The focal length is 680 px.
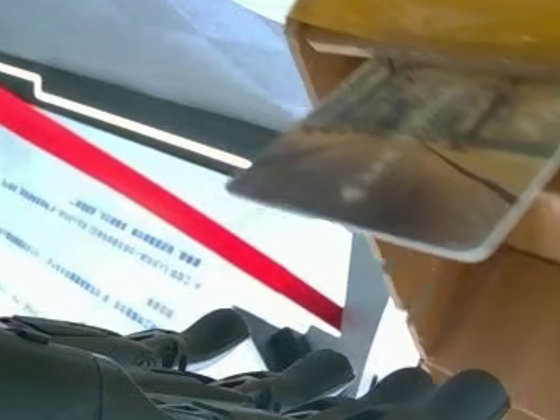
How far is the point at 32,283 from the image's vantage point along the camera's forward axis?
13.083ft

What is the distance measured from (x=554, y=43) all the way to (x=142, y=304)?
11.699 feet

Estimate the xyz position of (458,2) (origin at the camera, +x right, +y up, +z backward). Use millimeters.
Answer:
(37, 43, -137)

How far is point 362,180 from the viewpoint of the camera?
11.5 centimetres

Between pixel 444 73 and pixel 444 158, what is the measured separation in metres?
0.030

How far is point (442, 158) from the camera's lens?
0.368 feet

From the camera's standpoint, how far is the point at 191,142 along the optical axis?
3.744 meters

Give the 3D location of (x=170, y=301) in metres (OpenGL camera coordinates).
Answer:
(-0.550, -0.465, -3.482)

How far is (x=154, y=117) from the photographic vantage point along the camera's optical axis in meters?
3.921

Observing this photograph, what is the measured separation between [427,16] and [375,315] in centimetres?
117.3

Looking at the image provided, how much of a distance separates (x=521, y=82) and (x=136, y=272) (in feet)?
11.966

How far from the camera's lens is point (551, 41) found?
0.120 meters

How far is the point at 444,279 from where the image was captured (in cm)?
23.6

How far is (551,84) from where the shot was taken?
11.9cm

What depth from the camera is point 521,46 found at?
4.87 inches

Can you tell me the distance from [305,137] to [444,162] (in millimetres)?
31

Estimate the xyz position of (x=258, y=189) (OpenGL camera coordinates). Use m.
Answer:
(-0.004, 0.004, -0.122)
